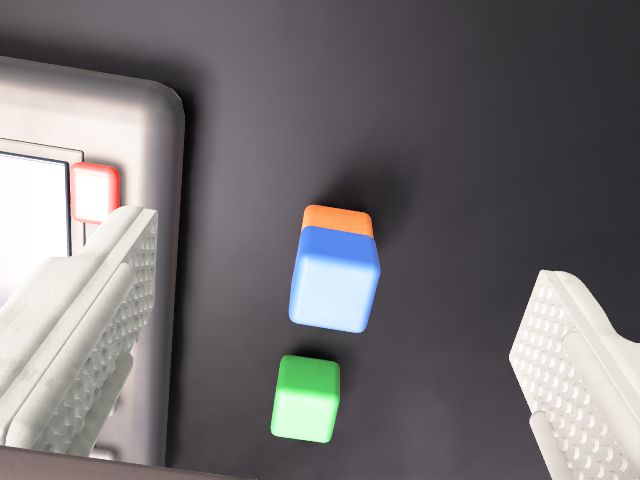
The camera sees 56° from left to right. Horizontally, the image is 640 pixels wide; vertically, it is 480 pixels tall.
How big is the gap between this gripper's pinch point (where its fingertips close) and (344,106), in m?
0.20

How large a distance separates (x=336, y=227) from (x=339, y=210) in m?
0.03

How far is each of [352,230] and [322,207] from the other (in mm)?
31

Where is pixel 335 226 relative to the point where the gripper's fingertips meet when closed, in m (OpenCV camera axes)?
(0.003, -0.019, 0.173)

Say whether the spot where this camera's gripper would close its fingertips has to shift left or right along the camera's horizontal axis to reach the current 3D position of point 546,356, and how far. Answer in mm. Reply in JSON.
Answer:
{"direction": "right", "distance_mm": 47}

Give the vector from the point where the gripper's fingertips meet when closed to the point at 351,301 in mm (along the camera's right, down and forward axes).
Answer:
(10, 18, 136)

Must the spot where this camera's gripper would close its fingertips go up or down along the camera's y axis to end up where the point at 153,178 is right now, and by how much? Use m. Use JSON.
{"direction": "up", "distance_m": 0.043}

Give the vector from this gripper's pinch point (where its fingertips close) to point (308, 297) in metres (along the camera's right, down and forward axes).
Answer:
(-0.011, 0.016, 0.135)

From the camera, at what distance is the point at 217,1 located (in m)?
0.31

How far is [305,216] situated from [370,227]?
0.04 m

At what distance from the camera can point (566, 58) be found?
31.4 centimetres

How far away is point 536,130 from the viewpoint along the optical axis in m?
0.33

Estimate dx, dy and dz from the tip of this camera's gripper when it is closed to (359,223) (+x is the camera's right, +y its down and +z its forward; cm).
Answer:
(1.6, -2.1, 18.2)

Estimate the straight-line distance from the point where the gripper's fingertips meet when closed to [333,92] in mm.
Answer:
195

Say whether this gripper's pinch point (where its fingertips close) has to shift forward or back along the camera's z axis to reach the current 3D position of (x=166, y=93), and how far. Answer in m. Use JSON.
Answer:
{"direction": "forward", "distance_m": 0.148}

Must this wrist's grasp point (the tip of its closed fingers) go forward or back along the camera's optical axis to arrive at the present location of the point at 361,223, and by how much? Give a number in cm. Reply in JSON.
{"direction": "forward", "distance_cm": 18.3}

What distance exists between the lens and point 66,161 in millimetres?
298

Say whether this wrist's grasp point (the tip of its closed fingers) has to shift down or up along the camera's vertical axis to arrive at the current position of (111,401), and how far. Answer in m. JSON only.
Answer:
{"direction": "down", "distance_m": 0.020}

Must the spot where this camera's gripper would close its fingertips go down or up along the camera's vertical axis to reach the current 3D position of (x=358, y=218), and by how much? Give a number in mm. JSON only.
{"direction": "up", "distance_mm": 24}

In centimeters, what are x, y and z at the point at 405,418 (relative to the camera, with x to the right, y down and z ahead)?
(6.1, 12.7, 42.3)
